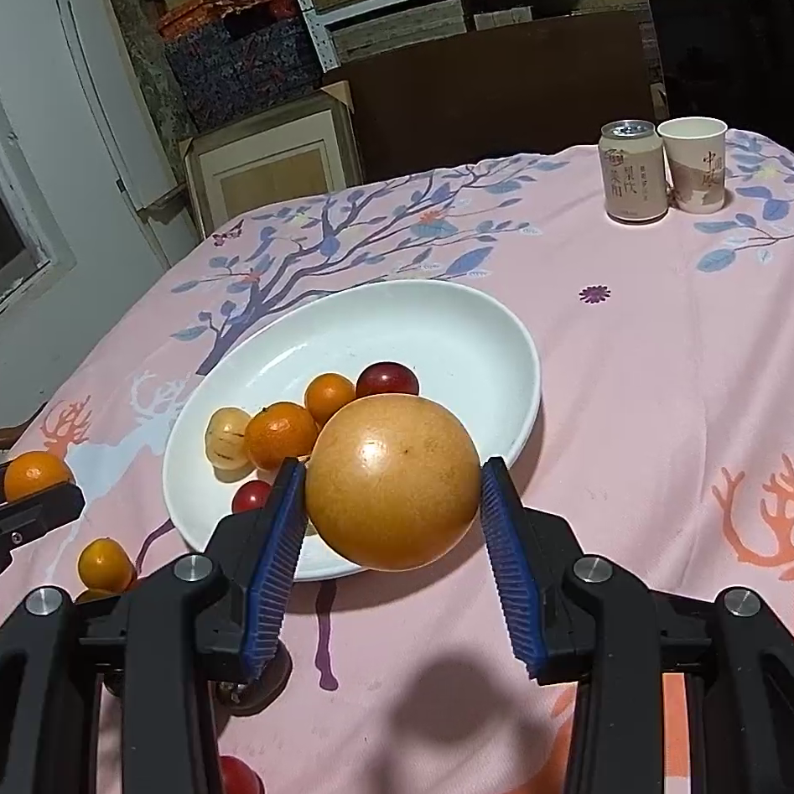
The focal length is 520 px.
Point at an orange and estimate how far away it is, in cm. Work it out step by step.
Position in the image: (282, 433)
Endpoints: (247, 448), (314, 419)
Apparent size = √((314 - 247)² + (448 - 419)²) = 73 px
Physical size ≈ 4.5 cm
Depth = focal length · physical size / apparent size = 520 · 4.5 / 73 = 32.1 cm
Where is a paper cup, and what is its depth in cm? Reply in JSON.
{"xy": [692, 142], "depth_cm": 39.2}
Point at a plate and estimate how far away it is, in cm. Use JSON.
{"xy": [469, 350], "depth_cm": 35.9}
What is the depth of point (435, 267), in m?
0.497
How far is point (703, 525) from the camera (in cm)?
19.5
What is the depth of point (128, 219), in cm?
149.8
